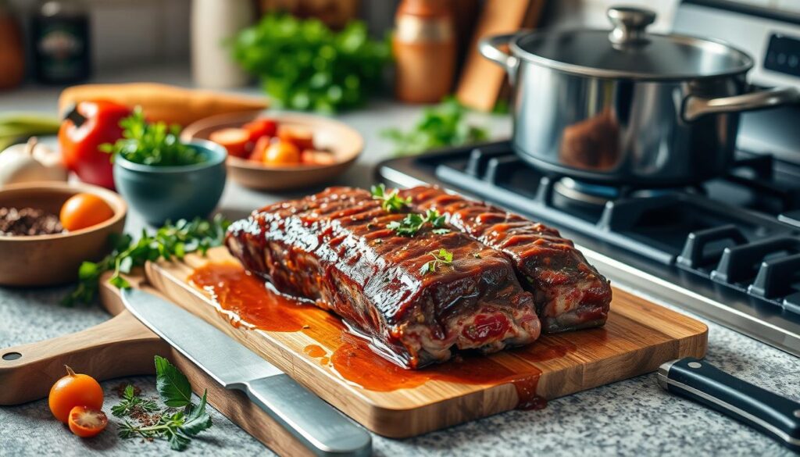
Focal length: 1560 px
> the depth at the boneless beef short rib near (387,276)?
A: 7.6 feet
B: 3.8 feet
B
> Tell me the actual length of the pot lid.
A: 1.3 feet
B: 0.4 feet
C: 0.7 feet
C
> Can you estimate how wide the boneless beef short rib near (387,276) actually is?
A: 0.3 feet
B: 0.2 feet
A
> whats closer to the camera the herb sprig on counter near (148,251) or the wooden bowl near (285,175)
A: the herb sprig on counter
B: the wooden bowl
A
